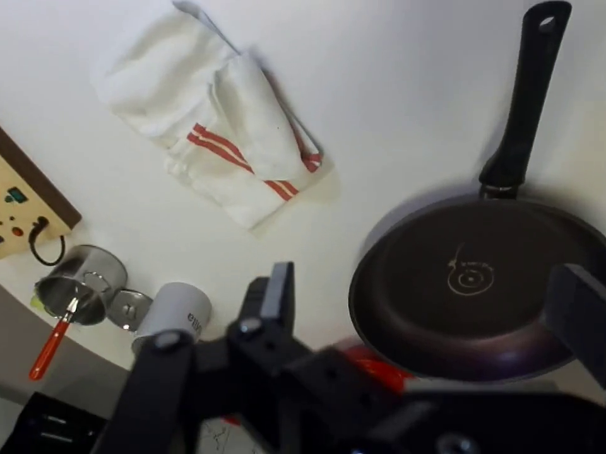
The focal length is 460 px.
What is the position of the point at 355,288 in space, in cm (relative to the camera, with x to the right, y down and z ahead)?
(6.6, 7.8, 58.1)

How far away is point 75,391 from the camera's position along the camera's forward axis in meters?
2.238

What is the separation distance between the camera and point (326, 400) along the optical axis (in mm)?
84

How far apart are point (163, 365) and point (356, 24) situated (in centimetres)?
40.6

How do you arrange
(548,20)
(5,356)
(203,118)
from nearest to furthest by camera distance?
(548,20), (203,118), (5,356)

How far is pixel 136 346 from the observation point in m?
0.639

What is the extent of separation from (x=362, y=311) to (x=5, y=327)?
6.371 ft

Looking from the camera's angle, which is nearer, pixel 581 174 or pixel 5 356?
pixel 581 174

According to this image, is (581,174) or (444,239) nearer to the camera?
(581,174)

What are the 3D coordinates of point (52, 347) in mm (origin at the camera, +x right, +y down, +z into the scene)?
(-337, 163, 646)

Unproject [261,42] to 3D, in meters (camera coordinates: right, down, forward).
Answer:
(-0.040, -0.180, 0.456)

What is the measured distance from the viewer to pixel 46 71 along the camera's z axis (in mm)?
513

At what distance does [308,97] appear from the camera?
0.480m

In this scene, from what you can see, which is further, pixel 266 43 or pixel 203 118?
pixel 203 118

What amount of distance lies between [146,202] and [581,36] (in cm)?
50.8

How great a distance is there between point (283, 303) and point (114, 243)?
58.2 centimetres

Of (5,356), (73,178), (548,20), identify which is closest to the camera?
(548,20)

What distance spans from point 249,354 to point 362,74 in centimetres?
40.2

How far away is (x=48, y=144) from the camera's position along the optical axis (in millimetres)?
569

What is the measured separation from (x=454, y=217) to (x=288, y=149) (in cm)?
20.9

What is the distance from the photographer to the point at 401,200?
53.8 cm

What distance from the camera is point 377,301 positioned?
2.062 ft

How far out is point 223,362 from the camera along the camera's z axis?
111 mm
